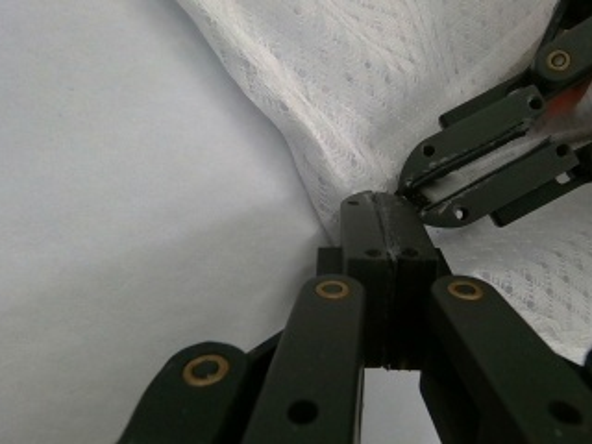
Which sits closer to the camera, the surface at <374, 104> or the sheet at <80, 185>, in this frame? sheet at <80, 185>
Compute the depth of the surface at <32, 163> in camera coordinates. (in centimetres) Leave out the unit. 8.6
What's the camera depth reading for the surface at <104, 24>, in centimetres? Leave out the unit. 9.7
camera to the surface at <143, 137> distance pls
(in centimetres) Leave out the unit. 9.5
What is the Euclidean distance between the sheet at <80, 185> and the surface at <291, 111>, in centimetres? Leave out the unit. 5.2
How far is the surface at <291, 111> from me, looking through this camera, in centimetres? Leave out the unit. 10.5
